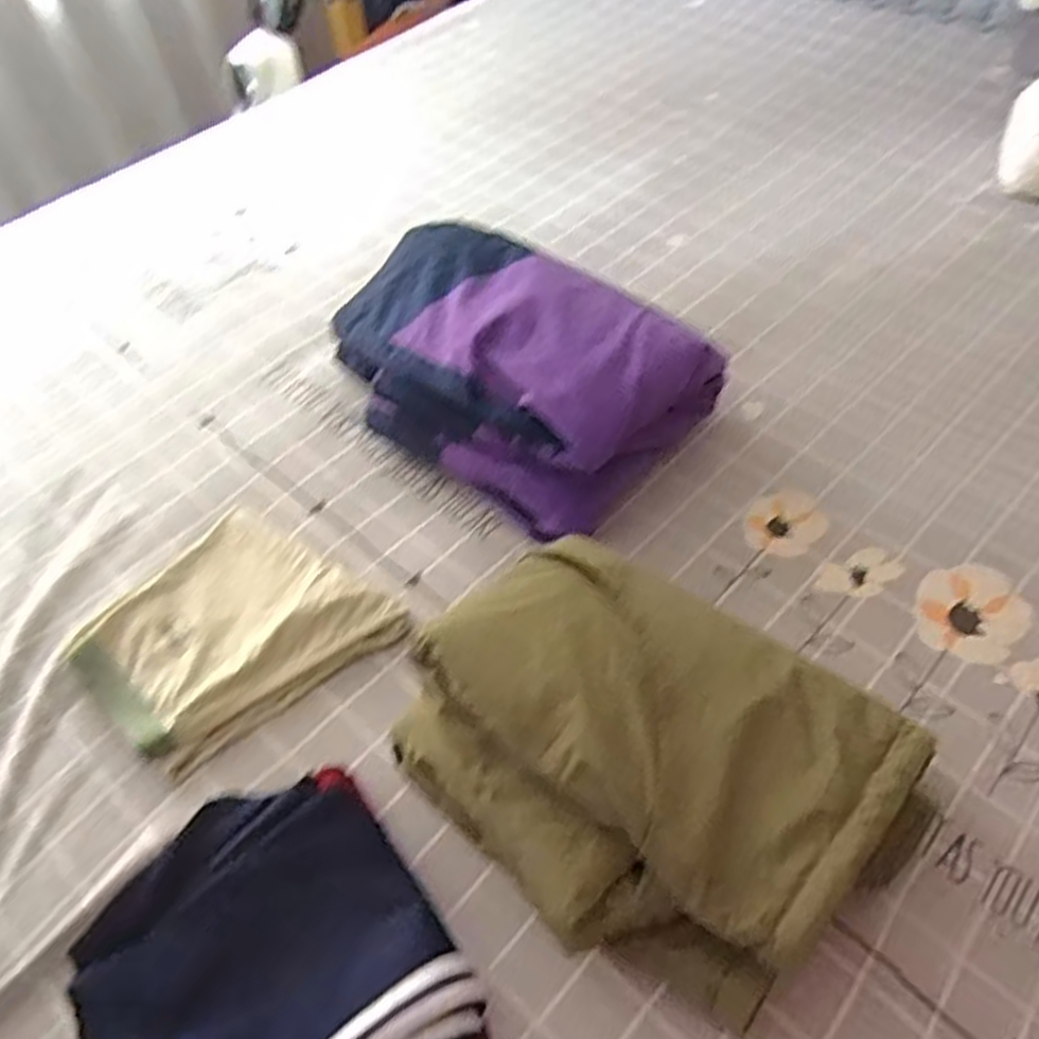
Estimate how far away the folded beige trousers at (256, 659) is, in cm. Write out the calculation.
Edge pixels: (126, 738), (344, 567)
Physical size: about 25.6 cm
Apparent size = sqrt((344 - 126)^2 + (738 - 567)^2) = 277 px
Focal length: about 840 px
Depth = focal length * physical size / apparent size = 840 * 25.6 / 277 = 77.6 cm
